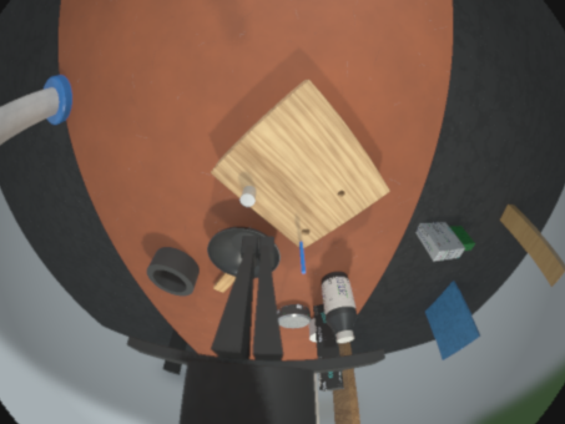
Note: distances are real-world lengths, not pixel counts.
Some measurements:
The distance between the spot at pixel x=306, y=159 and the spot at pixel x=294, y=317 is 38.8 centimeters.
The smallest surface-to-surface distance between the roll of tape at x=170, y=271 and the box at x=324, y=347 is 28.7 centimeters.
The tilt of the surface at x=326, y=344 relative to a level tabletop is 90 degrees.
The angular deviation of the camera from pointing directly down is 36 degrees.
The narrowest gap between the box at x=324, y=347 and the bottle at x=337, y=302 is 6.9 centimeters.
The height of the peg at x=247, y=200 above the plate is 2.0 centimeters.
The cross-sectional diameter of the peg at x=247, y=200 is 1.7 centimeters.
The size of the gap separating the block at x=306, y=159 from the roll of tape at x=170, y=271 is 20.2 centimeters.
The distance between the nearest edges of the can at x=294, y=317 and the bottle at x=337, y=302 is 9.0 centimeters.
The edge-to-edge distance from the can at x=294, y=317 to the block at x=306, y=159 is 23.6 centimeters.
